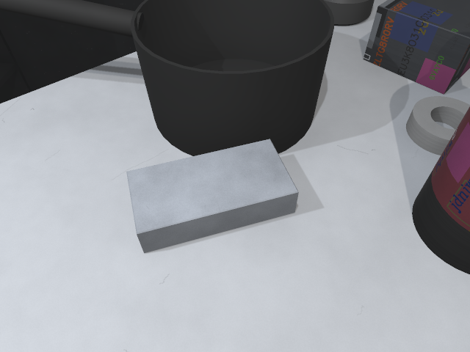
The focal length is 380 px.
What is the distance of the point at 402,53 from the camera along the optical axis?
1.321 feet

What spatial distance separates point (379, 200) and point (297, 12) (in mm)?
199

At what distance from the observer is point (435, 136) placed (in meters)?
0.33

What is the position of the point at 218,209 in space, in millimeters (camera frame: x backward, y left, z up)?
(-269, 12, -24)

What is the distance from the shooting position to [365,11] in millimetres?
483

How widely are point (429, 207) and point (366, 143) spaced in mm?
99

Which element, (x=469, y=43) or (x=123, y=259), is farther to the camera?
(x=469, y=43)

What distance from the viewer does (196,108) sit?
293 mm

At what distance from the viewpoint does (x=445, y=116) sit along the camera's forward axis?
0.36 m

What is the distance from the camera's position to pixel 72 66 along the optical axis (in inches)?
45.37

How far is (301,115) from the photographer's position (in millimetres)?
324

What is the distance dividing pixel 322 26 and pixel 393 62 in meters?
0.12

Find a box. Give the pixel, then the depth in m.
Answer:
(209, 194), 0.277 m

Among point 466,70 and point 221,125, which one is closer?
point 221,125

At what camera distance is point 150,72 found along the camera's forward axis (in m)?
0.30

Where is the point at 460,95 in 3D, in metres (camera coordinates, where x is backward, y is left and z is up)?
(-0.395, -0.237, 0.085)

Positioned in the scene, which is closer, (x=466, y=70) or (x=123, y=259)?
(x=123, y=259)

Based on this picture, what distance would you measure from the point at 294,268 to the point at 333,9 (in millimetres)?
356
